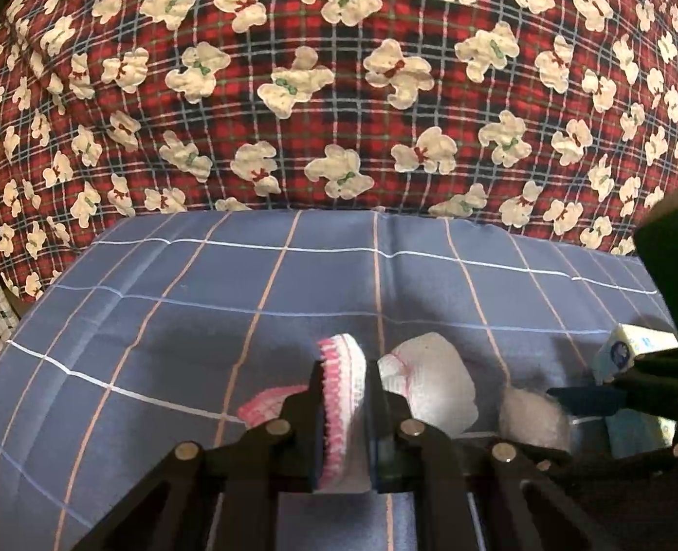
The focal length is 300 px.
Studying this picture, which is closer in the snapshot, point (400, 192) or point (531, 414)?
point (531, 414)

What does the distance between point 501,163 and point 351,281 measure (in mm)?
239

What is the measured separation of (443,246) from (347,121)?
0.166 meters

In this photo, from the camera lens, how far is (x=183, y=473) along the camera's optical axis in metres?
0.054

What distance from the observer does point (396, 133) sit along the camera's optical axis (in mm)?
286

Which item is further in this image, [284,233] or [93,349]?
[284,233]

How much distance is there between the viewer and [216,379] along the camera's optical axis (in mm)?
163

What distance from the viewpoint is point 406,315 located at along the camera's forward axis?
217 millimetres

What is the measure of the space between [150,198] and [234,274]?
0.237 metres

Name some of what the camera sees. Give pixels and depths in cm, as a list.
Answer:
- sock (342, 400): 9.2 cm

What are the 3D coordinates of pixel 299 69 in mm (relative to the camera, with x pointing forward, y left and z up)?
(242, 40, 204)

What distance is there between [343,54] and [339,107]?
0.058 m

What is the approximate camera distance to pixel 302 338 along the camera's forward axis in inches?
7.67

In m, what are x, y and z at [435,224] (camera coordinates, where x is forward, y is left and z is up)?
(0.341, -0.115, 0.063)

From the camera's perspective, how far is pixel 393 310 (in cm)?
22.1

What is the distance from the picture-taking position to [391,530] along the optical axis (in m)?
0.097

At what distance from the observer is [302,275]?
0.833 feet

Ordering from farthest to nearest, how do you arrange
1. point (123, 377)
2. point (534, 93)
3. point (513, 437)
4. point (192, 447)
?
point (534, 93)
point (123, 377)
point (513, 437)
point (192, 447)
